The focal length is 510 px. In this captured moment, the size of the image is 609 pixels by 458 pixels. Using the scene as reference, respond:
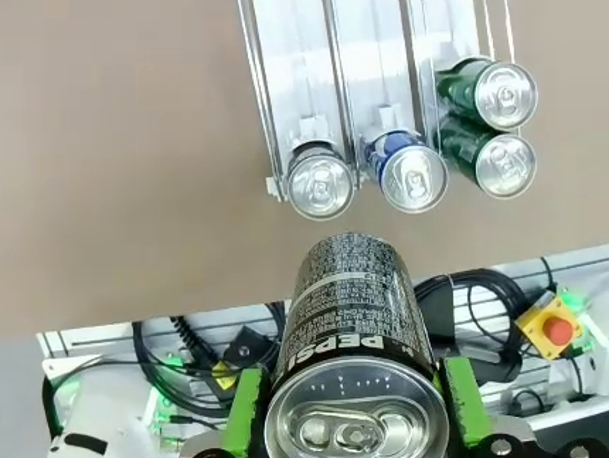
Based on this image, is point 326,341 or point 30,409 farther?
point 30,409

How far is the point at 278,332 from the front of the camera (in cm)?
73.1

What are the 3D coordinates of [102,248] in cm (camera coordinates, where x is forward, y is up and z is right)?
(53.9, -2.0, -22.4)

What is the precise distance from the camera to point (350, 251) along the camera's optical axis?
0.678 feet

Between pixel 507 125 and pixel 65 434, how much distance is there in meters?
0.623

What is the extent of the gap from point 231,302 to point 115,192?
17.6 cm

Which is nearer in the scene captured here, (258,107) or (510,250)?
(258,107)

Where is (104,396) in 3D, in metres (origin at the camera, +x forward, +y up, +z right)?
(0.675, -0.238, -0.290)

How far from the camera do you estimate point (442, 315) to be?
2.367 feet

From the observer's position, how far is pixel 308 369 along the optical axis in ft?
0.432

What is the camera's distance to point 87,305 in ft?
1.844

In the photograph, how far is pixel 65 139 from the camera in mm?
498

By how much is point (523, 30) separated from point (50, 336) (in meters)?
0.777

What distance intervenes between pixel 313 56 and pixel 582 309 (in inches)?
22.55

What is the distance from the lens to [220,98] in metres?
0.491

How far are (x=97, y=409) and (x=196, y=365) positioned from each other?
0.163 m

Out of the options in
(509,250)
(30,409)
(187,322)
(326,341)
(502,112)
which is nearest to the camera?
(326,341)

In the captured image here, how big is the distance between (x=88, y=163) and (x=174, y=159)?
9.6 cm

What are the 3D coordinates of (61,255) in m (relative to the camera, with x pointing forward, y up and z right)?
(0.541, -0.029, -0.277)

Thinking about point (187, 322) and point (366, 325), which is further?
point (187, 322)

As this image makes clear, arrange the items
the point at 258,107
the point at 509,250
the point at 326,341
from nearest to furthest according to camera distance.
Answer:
the point at 326,341 → the point at 258,107 → the point at 509,250

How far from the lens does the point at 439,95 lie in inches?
18.52

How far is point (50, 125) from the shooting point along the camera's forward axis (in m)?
0.493
